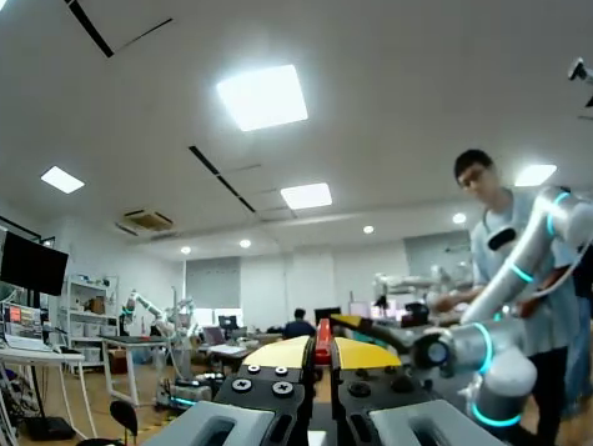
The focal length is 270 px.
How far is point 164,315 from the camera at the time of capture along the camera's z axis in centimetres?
248.3

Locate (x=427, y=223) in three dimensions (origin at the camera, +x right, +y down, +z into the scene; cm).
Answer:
(237.7, -0.3, 440.5)

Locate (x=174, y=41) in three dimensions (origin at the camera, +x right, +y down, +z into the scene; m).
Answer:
(-0.833, -1.159, 1.285)

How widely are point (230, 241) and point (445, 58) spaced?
4.305 m

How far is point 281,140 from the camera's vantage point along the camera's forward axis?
241.9 centimetres

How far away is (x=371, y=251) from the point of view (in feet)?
15.814

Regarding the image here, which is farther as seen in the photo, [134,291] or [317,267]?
[317,267]

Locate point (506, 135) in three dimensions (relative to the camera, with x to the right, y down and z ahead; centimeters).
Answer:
(235.6, -102.8, 219.6)

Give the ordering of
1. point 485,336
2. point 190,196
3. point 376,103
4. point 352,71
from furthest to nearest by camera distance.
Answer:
point 190,196 → point 376,103 → point 352,71 → point 485,336

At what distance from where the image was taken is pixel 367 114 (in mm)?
2110

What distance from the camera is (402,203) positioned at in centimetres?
393.5

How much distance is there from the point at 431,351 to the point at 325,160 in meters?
2.618

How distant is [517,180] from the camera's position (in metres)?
3.135

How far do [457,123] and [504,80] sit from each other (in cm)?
71.1

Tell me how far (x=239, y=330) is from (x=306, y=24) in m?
4.729

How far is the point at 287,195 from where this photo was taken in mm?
3440

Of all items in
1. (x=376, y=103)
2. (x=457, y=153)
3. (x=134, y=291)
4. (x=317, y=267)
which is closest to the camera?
(x=376, y=103)

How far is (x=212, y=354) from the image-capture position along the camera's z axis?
2.203 meters

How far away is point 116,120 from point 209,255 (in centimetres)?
385.7

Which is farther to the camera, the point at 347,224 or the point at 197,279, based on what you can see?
the point at 197,279

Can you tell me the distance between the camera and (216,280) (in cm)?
514.3

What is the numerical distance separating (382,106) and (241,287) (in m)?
4.165

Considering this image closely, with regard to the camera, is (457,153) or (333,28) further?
(457,153)
